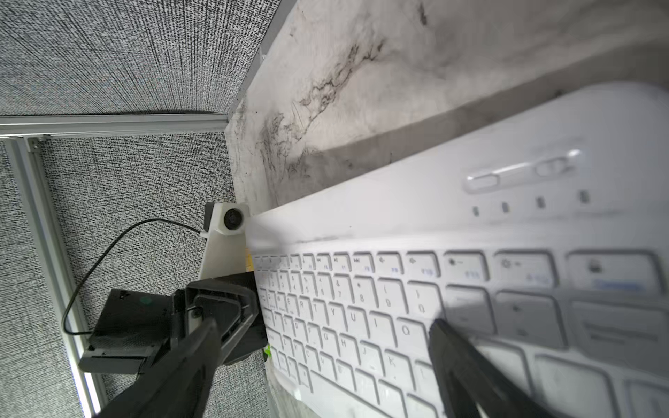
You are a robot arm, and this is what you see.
keys (x, y): (343, 325)
